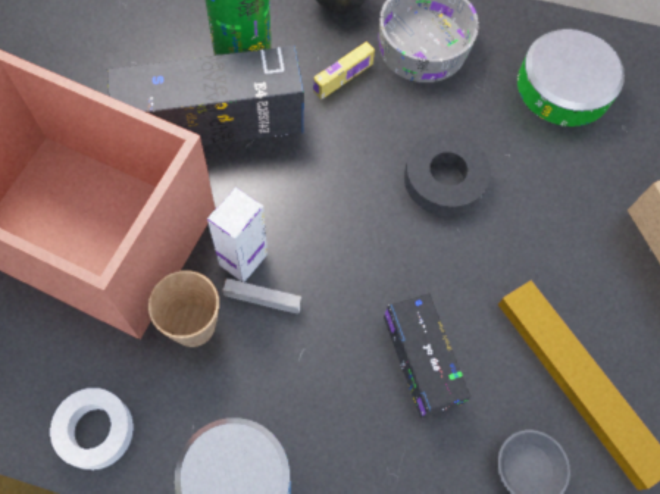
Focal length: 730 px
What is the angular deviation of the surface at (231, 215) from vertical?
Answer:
About 90°.
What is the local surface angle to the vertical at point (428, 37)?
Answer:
About 90°.
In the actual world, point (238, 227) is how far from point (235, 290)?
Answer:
About 7.9 centimetres.
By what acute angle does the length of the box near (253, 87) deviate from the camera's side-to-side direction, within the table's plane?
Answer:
About 10°.
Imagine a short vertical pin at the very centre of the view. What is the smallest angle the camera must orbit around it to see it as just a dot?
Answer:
About 22°.
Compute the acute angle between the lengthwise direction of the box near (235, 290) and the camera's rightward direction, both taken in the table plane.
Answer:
About 13°.
